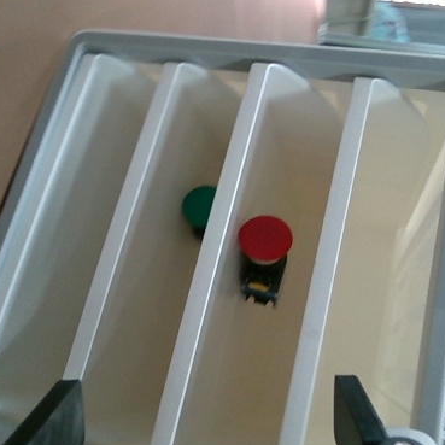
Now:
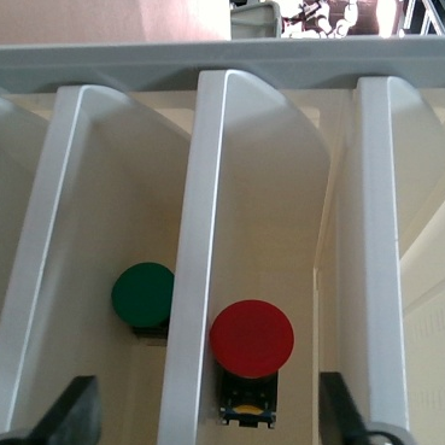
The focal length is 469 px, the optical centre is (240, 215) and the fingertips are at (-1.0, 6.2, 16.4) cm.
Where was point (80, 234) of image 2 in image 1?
[167, 159]
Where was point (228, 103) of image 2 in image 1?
[268, 86]
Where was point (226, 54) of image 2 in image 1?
[272, 52]
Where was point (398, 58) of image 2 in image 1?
[381, 67]
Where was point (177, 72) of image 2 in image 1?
[241, 60]
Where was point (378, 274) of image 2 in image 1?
[332, 215]
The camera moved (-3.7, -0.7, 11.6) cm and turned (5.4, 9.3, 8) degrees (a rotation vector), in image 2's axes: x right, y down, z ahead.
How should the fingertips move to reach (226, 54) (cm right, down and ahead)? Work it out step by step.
In image 1: (272, 52)
Lens distortion: small
Corrected for the turn = (272, 52) rotated by (-5.4, -9.3, -8) degrees = (177, 102)
Disparity in x = 177 - 226 = -49 px
Pixels from centre = 177 - 240 = -63 px
Depth = (focal length * move right - pixels from centre * move ahead) / disparity = (469 * (-3.7) - (-63) * 11.6) / (-49) = (-1735.3 - (-730.8)) / (-49) = -1004.5 / (-49) = 20.5 cm
Right of the camera = (x - centre x) * depth / focal length = (226 - 240) * 20.5 / 469 = -0.6 cm
Down from the camera = (y - centre y) * depth / focal length = (54 - 215) * 20.5 / 469 = -7.0 cm
From the fingertips = (right, down, depth) - fingertips = (-0.6, -7.0, 20.5) - (-1.0, 6.2, 16.4) = (0.4, -13.2, 4.1) cm
Between the fingers? no
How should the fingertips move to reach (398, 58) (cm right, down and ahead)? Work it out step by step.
In image 1: (381, 67)
Lens distortion: small
Corrected for the turn = (381, 67) rotated by (-5.4, -9.3, -8) degrees = (281, 106)
Disparity in x = 281 - 398 = -117 px
Pixels from centre = 281 - 240 = 41 px
Depth = (focal length * move right - pixels from centre * move ahead) / disparity = (469 * (-3.7) - 41 * 11.6) / (-117) = (-1735.3 - 475.6) / (-117) = -2210.9 / (-117) = 18.9 cm
Right of the camera = (x - centre x) * depth / focal length = (398 - 240) * 18.9 / 469 = 6.4 cm
Down from the camera = (y - centre y) * depth / focal length = (58 - 215) * 18.9 / 469 = -6.3 cm
From the fingertips = (right, down, depth) - fingertips = (6.4, -6.3, 18.9) - (-1.0, 6.2, 16.4) = (7.4, -12.5, 2.5) cm
Between the fingers? no
